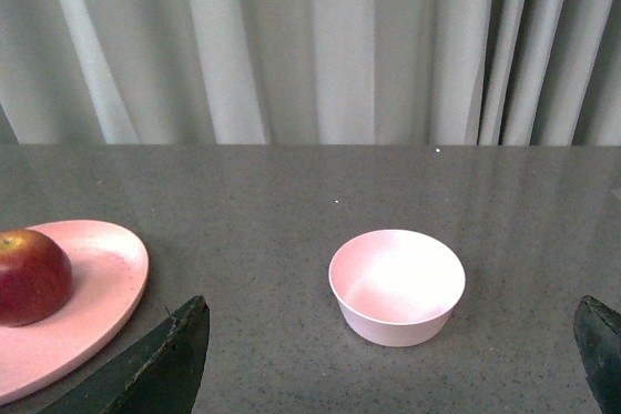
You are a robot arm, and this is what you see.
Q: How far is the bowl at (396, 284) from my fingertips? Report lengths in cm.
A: 35.3 cm
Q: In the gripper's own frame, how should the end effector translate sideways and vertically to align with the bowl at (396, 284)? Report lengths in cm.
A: right by 3.3 cm, down by 22.0 cm
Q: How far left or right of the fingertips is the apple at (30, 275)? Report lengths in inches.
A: left by 11.4 in
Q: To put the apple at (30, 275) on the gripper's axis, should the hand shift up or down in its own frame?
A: down
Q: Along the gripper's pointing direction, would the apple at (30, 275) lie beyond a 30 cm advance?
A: no
